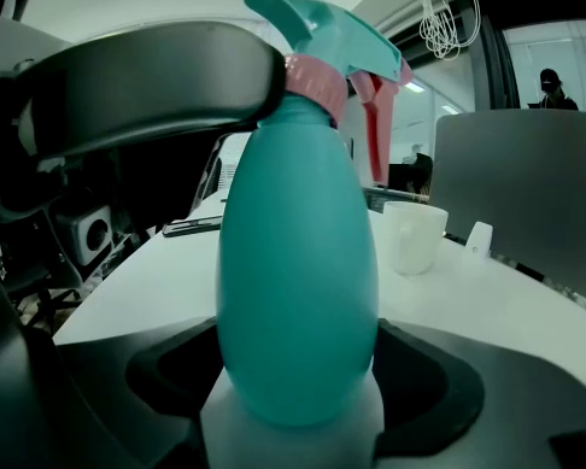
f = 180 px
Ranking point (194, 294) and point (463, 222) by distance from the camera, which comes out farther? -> Comparing point (194, 294) with point (463, 222), the object at greater depth is point (463, 222).
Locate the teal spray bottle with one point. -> (297, 271)
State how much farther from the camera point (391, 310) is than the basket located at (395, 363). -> I can't tell, because I don't see any basket.
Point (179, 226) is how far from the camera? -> The camera's distance to point (179, 226) comes out to 36.6 centimetres.
